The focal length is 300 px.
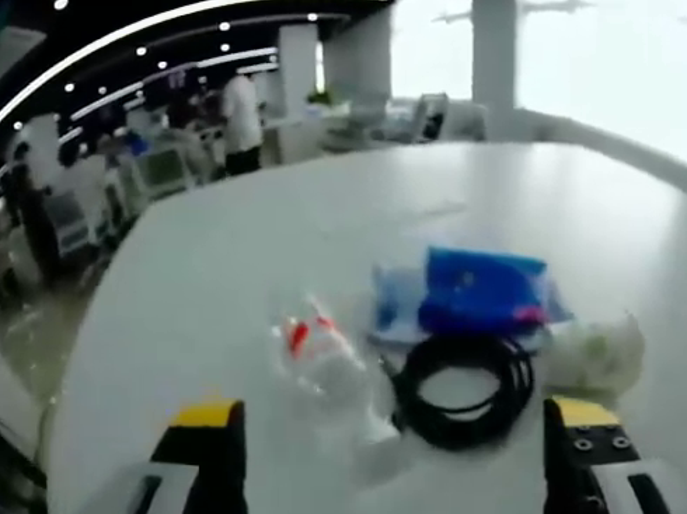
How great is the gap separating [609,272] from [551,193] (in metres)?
0.351

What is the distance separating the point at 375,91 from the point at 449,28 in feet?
6.318

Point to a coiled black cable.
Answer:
[463, 387]

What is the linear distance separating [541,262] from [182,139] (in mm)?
2255

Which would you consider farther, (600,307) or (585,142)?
(585,142)

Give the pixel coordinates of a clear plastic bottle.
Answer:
[323,359]

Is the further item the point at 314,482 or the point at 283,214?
the point at 283,214

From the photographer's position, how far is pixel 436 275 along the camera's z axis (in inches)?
11.24

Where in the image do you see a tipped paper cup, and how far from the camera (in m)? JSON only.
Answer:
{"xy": [597, 353], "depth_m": 0.156}

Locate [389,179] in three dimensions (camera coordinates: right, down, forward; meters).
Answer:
(0.107, -0.189, 0.704)

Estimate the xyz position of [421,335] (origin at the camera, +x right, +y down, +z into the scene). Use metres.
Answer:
(0.071, 0.073, 0.263)

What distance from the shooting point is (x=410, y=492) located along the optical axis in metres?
0.149

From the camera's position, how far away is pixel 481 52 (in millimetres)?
2293

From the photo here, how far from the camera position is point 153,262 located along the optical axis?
0.473 meters

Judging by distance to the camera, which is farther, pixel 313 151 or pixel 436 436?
pixel 313 151

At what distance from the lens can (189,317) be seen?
332mm

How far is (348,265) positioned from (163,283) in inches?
11.56

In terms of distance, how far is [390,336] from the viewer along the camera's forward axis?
0.262 meters

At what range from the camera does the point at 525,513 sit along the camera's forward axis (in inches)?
4.42

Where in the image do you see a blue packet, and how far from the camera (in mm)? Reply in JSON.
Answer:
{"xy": [483, 290], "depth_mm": 273}

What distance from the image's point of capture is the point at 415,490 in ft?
0.489
